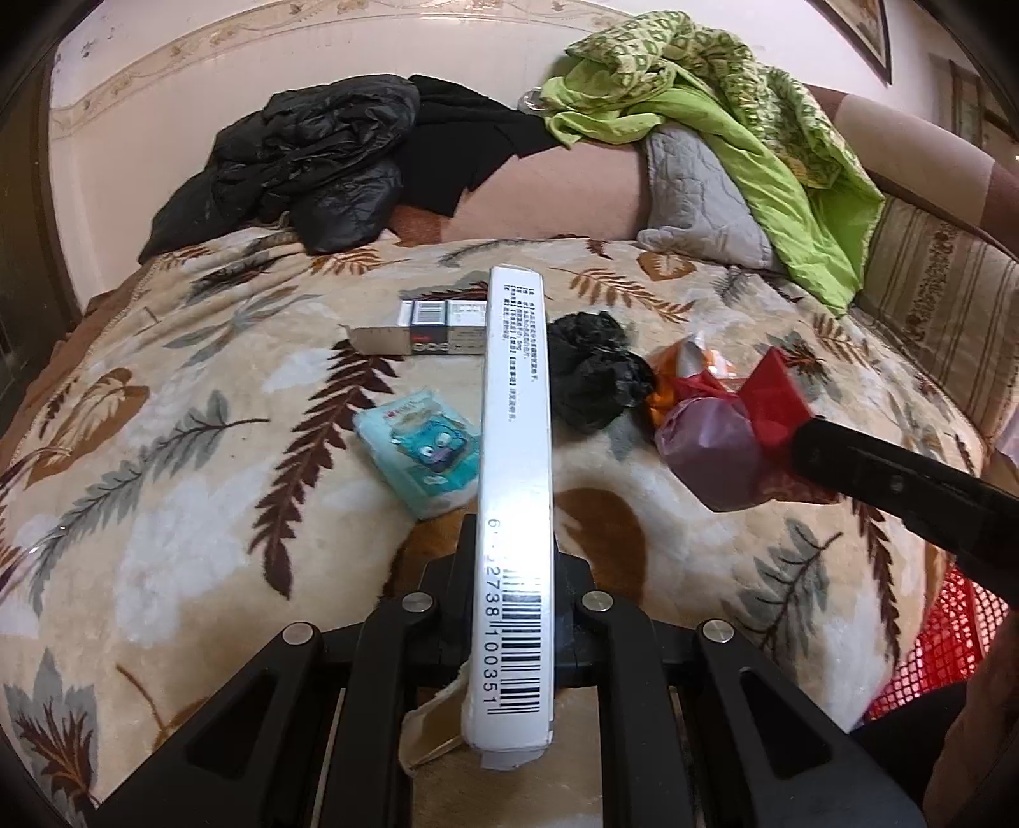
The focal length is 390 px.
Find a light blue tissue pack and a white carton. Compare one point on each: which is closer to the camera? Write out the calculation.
Light blue tissue pack: pixel (422, 446), depth ≈ 20.0 cm
White carton: pixel (507, 708), depth ≈ 5.3 cm
Comparison: 5.3 < 20.0
Closer to the camera: white carton
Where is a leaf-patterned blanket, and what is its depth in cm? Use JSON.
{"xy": [192, 499], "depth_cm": 16.9}
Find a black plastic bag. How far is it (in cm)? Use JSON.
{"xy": [596, 378], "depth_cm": 19.9}
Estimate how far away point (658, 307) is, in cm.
41.2
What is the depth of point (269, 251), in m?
0.441
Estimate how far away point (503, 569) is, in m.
0.064
